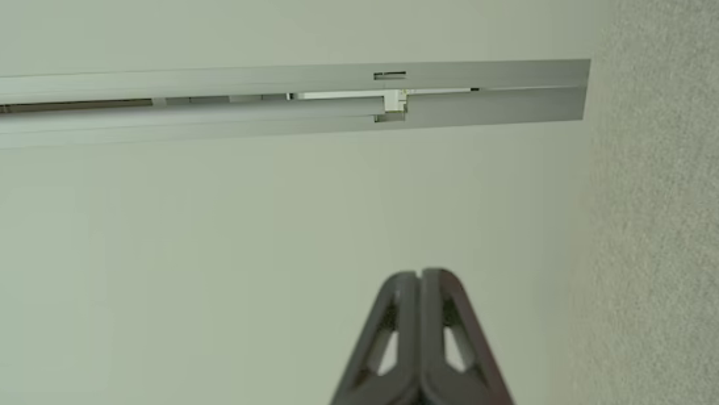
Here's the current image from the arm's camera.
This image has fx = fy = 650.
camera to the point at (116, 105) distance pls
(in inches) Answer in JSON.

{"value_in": 30.1}

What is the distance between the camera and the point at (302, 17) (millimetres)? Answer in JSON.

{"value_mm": 694}

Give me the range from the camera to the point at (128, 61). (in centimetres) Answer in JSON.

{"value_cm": 72.5}

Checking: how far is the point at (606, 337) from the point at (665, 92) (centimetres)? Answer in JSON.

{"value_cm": 14.4}

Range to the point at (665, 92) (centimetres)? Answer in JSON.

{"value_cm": 27.3}

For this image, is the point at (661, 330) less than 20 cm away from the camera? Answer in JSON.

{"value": false}

